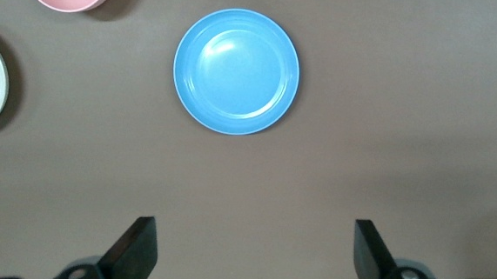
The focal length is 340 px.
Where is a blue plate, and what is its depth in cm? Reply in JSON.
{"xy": [237, 68], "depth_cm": 54.5}
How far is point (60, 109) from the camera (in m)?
0.567
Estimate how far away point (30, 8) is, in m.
0.551
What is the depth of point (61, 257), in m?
0.594
